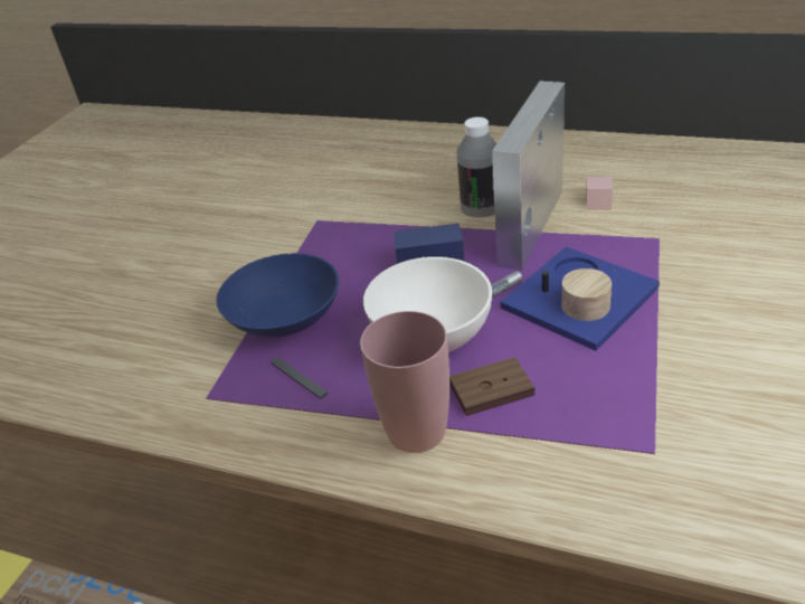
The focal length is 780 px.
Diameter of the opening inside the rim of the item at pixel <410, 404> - 7.5 cm
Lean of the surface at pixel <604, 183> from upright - 88°
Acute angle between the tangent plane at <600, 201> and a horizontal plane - 90°
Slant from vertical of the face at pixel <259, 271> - 29°
